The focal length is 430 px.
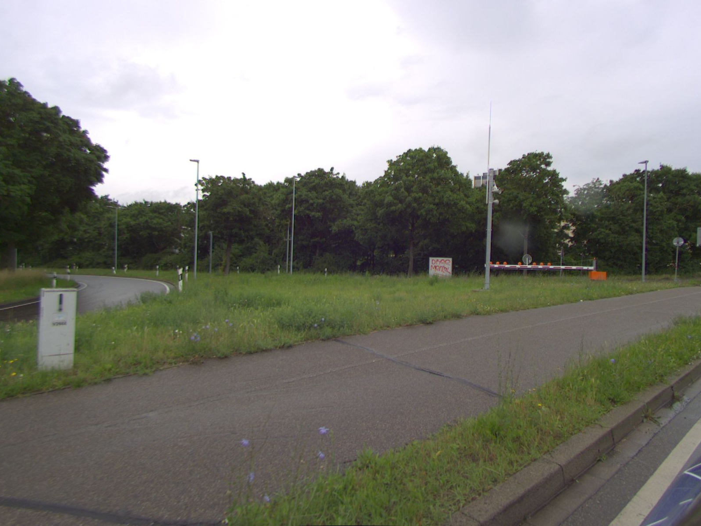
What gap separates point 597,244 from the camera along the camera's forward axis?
4636 centimetres

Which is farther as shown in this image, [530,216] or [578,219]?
[578,219]

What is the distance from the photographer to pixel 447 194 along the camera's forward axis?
128 ft

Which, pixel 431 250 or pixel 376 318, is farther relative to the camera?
pixel 431 250

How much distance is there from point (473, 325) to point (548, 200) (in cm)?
3407

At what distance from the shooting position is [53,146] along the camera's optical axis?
22457mm

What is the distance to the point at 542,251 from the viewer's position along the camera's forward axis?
4701cm

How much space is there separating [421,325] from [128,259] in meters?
79.4

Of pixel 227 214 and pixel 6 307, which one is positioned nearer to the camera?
pixel 6 307

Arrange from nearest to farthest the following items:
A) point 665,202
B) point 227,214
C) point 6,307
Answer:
point 6,307 < point 227,214 < point 665,202

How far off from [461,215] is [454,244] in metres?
10.6

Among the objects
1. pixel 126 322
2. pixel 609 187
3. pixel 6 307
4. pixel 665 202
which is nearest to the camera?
pixel 126 322

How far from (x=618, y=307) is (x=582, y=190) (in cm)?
4955

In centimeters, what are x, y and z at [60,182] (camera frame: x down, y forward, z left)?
(-421, 2338, 1569)

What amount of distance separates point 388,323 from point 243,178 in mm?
29946

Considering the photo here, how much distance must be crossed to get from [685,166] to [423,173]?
31.5 metres

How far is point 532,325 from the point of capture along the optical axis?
8.72m

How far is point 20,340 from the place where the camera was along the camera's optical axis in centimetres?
563

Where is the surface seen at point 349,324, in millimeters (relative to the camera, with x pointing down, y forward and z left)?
(1021, 7508, 16)

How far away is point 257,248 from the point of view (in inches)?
2153

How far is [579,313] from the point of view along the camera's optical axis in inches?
424

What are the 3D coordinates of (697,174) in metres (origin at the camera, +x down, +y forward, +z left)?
(-9.54, 48.59, -38.70)

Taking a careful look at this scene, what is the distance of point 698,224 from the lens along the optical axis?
46.7 metres
